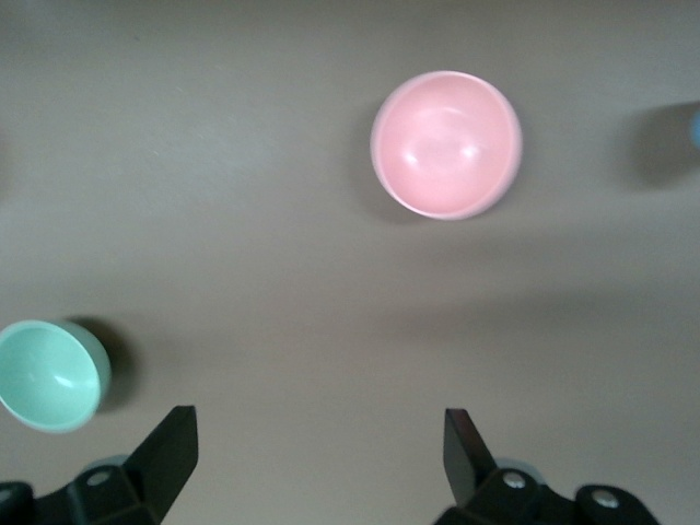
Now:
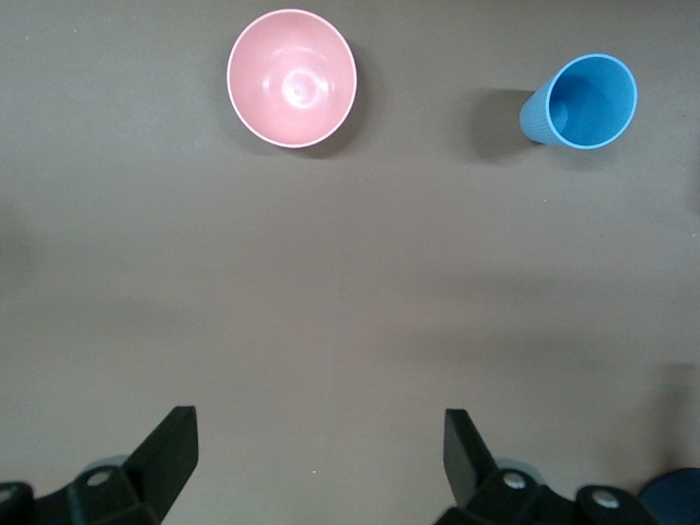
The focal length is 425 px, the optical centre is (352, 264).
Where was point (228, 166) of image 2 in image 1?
[372, 243]
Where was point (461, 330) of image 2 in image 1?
[653, 374]
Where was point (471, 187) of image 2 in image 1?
[645, 218]
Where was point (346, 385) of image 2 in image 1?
[528, 451]
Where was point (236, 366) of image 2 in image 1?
[407, 448]
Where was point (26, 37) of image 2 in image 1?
[156, 154]
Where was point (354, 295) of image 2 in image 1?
[527, 355]
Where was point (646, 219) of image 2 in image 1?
out of view
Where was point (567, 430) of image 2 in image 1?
out of view
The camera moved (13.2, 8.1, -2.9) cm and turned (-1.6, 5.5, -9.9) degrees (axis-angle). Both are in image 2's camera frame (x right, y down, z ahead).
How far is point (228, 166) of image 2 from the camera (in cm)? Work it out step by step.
In image 1: (372, 243)
Lens distortion: small
Without the rotation = (372, 243) rotated by (1.6, -5.5, 9.9) degrees = (336, 231)
Shift in x = 336 - 228 = 108 px
Pixels from centre = 336 - 352 = -16 px
Depth = (focal length * move right - pixels from centre * move ahead) / shift = (425 * 13.2 - (-16) * (-2.9)) / 108 = (5610 - 46.4) / 108 = 5563.6 / 108 = 51.5 cm
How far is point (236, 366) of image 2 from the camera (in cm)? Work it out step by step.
In image 1: (407, 448)
Lens distortion: small
Without the rotation = (407, 448) rotated by (1.6, -5.5, 9.9) degrees = (335, 436)
Shift in x = 335 - 236 = 99 px
Pixels from centre = 335 - 352 = -17 px
Depth = (focal length * move right - pixels from centre * move ahead) / shift = (425 * 13.2 - (-17) * (-2.9)) / 99 = (5610 - 49.3) / 99 = 5560.7 / 99 = 56.2 cm
